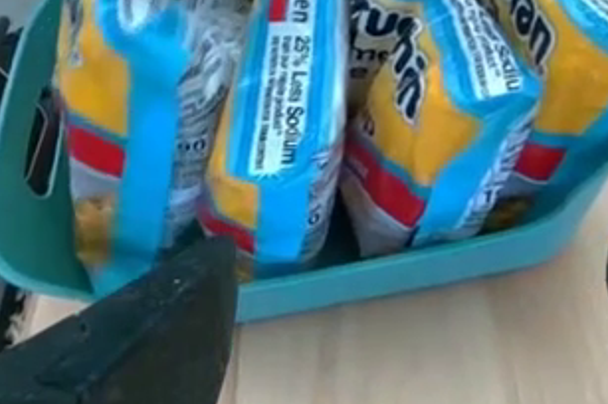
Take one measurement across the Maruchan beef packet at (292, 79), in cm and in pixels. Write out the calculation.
True size: about 3.0 cm
Opposite edges: (238, 70), (343, 89)
Apparent size = sqrt((343 - 238)^2 + (89 - 70)^2) = 107 px
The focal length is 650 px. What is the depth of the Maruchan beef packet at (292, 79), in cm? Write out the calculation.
Depth = focal length * true size / apparent size = 650 * 3.0 / 107 = 18.2 cm
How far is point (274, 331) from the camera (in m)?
0.244
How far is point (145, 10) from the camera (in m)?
0.175
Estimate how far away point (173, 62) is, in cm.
17.2
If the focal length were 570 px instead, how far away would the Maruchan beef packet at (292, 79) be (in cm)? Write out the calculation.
Depth = focal length * true size / apparent size = 570 * 3.0 / 107 = 16.0 cm
